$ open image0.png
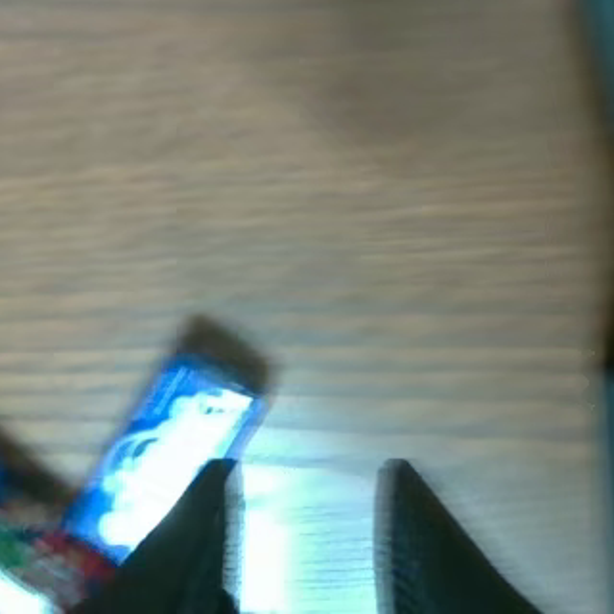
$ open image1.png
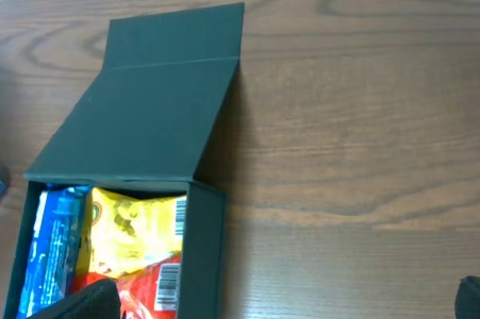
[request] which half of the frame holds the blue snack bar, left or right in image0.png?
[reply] left
